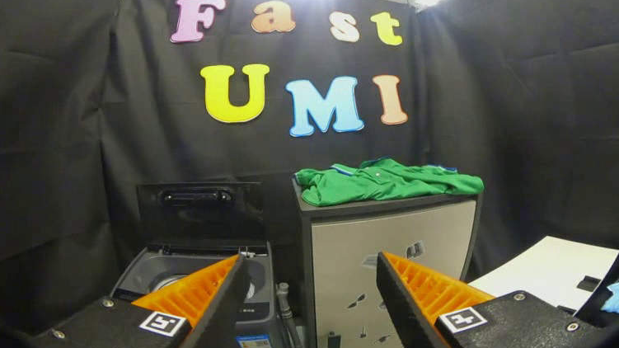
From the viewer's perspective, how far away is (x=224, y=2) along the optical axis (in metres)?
1.07

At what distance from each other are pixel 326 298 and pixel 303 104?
1.00m

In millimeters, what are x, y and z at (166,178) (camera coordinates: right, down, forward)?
(-616, 37, 1056)

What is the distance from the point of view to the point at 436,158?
1.33 meters

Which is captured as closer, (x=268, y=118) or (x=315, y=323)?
(x=315, y=323)

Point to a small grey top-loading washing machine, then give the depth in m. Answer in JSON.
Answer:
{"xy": [169, 270], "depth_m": 0.617}

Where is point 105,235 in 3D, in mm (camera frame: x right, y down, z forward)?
(-816, 312, 828)

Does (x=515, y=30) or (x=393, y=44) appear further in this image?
(x=393, y=44)

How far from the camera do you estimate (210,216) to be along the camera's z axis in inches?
27.78

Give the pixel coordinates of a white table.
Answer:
(552, 270)

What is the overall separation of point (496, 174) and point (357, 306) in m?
0.96

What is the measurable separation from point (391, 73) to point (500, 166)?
805 millimetres

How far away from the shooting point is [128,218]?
3.140 feet

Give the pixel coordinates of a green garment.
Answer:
[387, 181]

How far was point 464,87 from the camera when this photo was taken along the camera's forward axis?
115.2 cm

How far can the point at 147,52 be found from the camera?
0.97 metres

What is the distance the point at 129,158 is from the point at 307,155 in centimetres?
81.3

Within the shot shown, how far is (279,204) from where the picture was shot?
48.70 inches

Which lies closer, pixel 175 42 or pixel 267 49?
pixel 175 42

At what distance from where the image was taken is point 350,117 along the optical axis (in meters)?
1.28

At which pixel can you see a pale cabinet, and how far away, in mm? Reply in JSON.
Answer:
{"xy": [348, 272], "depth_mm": 524}
